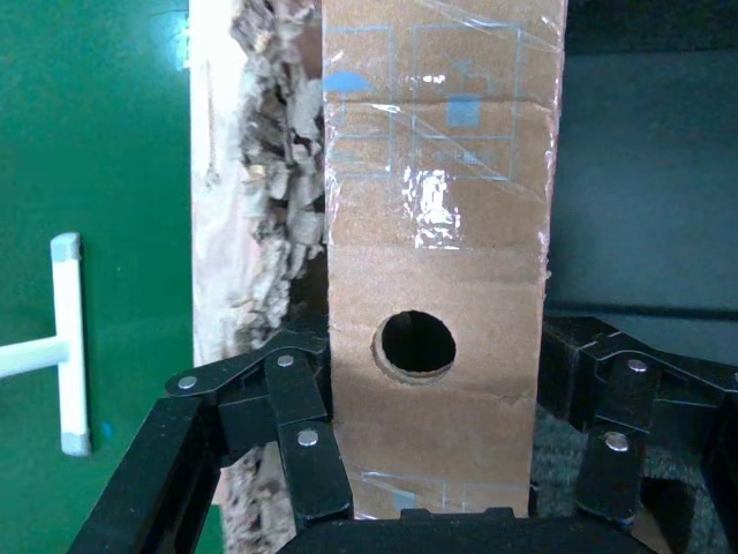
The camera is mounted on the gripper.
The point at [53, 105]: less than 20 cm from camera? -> no
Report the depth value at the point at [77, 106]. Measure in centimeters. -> 39.3 cm
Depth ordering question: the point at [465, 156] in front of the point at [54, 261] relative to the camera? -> yes
